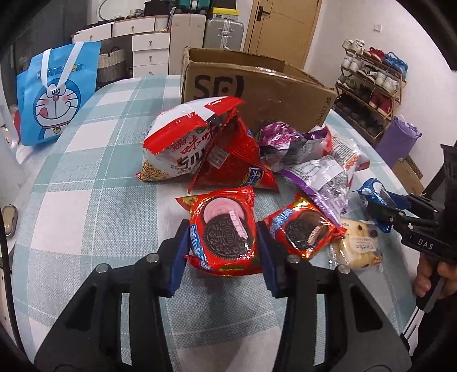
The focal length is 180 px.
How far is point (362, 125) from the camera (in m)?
1.20
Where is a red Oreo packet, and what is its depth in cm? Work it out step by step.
Pixel: (222, 222)
Opposite edges: (190, 238), (256, 229)
Apparent span = sqrt((256 - 190)**2 + (238 - 229)**2) = 67 px
Real span ~ 4.1 cm
Distance from the camera = focal length * real span / apparent span = 180 * 4.1 / 67 = 11.0 cm
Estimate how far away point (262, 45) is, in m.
1.76
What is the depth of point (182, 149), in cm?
11.9
